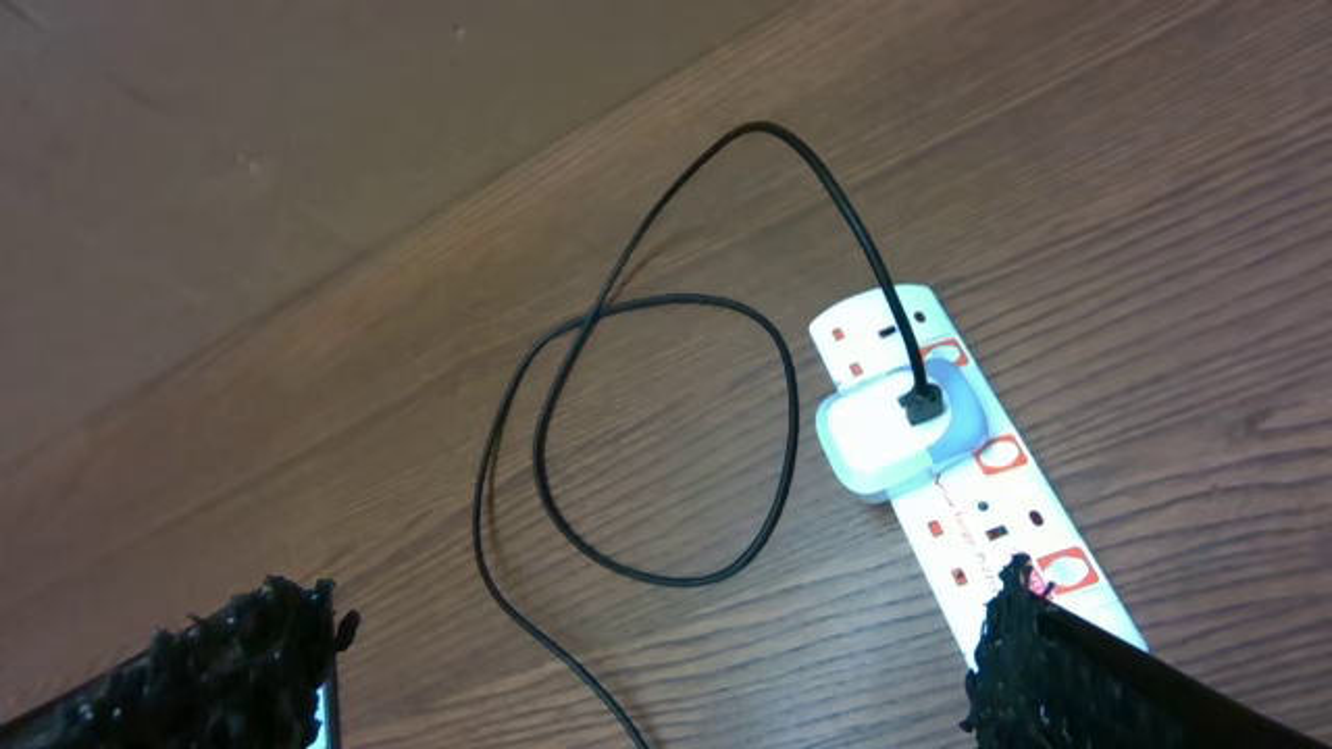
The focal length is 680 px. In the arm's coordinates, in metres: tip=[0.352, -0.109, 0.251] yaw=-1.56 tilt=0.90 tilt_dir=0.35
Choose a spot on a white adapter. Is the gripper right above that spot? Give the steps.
White adapter: pixel (875, 440)
Where the gripper would land: (876, 645)
Offset right in the image ≈ 0.015 m
Offset up in the image ≈ 0.083 m
Image right, in the arm's axes = (cos(yaw), sin(yaw)) = (cos(-1.56), sin(-1.56)) = (0.011, -1.000)
Image up, in the arm's axes = (-sin(yaw), cos(yaw)) = (1.000, 0.011)
Move = offset right × image right + offset up × image up = 0.015 × (0.011, -1.000) + 0.083 × (1.000, 0.011) = (0.083, -0.014) m
Goal = tip + move = (0.352, -0.109) + (0.083, -0.014) = (0.435, -0.123) m
Length of the move = √(0.083² + (-0.014)²) = 0.084 m
Lined up (within 0.02 m)? 0.084 ≥ 0.02, so no
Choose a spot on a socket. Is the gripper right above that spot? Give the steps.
Socket: pixel (979, 523)
Where the gripper would land: (876, 645)
Offset right in the image ≈ 0.053 m
Offset up in the image ≈ 0.049 m
Image right, in the arm's axes = (cos(yaw), sin(yaw)) = (cos(-1.56), sin(-1.56)) = (0.011, -1.000)
Image up, in the arm's axes = (-sin(yaw), cos(yaw)) = (1.000, 0.011)
Move = offset right × image right + offset up × image up = 0.053 × (0.011, -1.000) + 0.049 × (1.000, 0.011) = (0.050, -0.052) m
Goal = tip + move = (0.352, -0.109) + (0.050, -0.052) = (0.402, -0.161) m
Length of the move = √(0.050² + (-0.052)²) = 0.072 m
Lined up (within 0.02 m)? 0.072 ≥ 0.02, so no
